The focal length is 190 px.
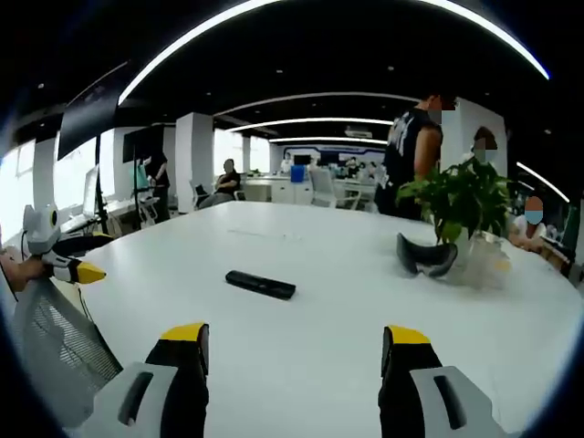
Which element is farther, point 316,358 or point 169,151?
point 169,151

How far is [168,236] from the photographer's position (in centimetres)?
62.6

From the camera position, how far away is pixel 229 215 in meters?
0.934

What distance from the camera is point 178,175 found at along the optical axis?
3.462m

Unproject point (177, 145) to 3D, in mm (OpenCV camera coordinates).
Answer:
(-2478, -1883, 3270)

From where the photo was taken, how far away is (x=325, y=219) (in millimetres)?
881

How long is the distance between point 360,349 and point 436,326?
0.151m

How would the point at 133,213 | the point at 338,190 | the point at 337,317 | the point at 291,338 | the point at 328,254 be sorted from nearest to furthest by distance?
the point at 291,338
the point at 337,317
the point at 328,254
the point at 133,213
the point at 338,190

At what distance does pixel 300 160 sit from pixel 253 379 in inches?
205.74

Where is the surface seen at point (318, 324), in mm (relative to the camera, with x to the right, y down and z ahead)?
(39, 142, 275)

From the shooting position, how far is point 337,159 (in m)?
4.879

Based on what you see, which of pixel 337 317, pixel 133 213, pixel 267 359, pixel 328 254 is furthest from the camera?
pixel 133 213

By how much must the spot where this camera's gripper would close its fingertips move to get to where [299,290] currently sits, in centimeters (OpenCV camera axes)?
(0.2, 5.6, 23.5)

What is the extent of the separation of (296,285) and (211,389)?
0.261m

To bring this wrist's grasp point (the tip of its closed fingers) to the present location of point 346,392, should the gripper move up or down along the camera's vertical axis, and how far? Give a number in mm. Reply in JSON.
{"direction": "down", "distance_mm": 127}

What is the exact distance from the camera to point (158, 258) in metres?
0.455

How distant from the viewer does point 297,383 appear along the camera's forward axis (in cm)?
17.5

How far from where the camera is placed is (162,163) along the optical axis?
1.941 metres

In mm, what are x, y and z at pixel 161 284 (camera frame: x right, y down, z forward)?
(-295, 114, 346)

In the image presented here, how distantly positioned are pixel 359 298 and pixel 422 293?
147 mm

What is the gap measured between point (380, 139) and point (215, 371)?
18.622 ft

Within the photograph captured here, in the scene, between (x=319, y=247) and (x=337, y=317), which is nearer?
(x=337, y=317)

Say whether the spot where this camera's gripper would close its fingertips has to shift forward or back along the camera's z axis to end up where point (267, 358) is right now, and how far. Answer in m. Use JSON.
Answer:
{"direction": "forward", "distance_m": 0.084}

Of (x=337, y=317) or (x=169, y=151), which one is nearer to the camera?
(x=337, y=317)

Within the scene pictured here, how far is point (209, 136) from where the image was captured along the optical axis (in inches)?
141.30

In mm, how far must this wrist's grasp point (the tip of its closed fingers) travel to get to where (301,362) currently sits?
135

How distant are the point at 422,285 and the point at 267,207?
0.916 m
